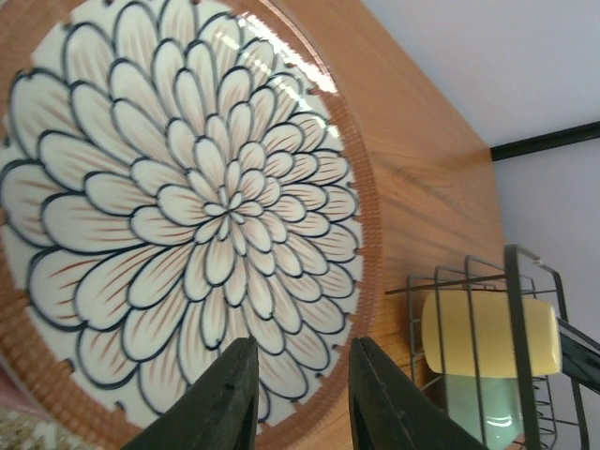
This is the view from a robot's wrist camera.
Guess how far the spot at (156, 313) is from the lens. Tell me briefly.
Answer:
Estimated at 14.0 centimeters.
Report the depth value at the spot at (375, 118). Tell me briefly.
Answer:
The camera is 39.1 centimeters from the spot at (375, 118).
How far does the spot at (371, 319) lie from the point of view of this shot? Tell me briefly.
Answer:
The spot at (371, 319) sits about 21.0 centimeters away.
Is the spot at (501, 392) or the spot at (302, 175) the nearer one? Tell me briefly.
Answer:
The spot at (302, 175), it seems.
I want to know how far the spot at (189, 128) is from the camera. Tell me briefly.
Answer:
I'd estimate 16.6 centimeters.
Give me the range from the camera to the spot at (502, 340). Tell me briefly.
Answer:
Estimated at 30.6 centimeters.
